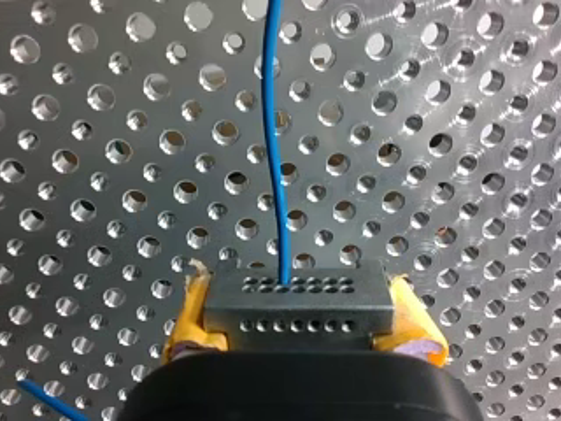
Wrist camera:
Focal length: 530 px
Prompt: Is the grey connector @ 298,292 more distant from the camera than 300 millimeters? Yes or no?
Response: No

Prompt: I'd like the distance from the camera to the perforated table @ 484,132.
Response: 208 millimeters

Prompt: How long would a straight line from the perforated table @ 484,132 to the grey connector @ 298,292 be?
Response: 126 millimeters

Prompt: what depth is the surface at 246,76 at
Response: 191 millimeters

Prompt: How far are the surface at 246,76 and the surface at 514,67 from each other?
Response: 98 millimeters

